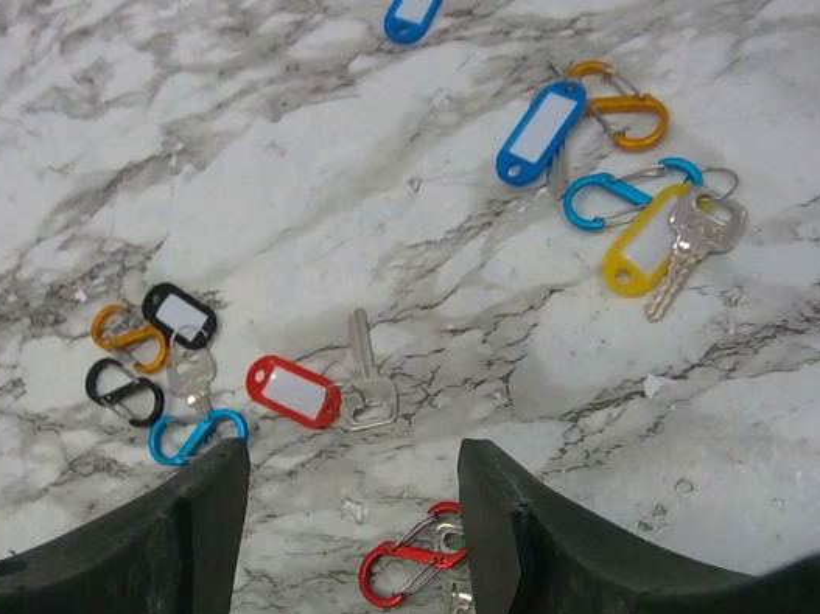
Seen from the camera, does reaching the blue tag seen at 528,151 from its left put the hand between the small silver key seen at 705,233 and the blue tag seen at 528,151? -> No.
Looking from the camera, on which side of the orange carabiner seen at 632,101 would you find the red carabiner seen at 389,551, left or right? -> Left.
When the red carabiner seen at 389,551 is pulled away from the blue tag seen at 528,151, which side of the red carabiner seen at 389,551 goes first, left or right? -> Left.
Is the right half of the image free of the small silver key seen at 705,233? -> No.
Splitting the image down the middle, would the right piece hold less or more of the orange carabiner seen at 632,101 than the left piece? -> More.
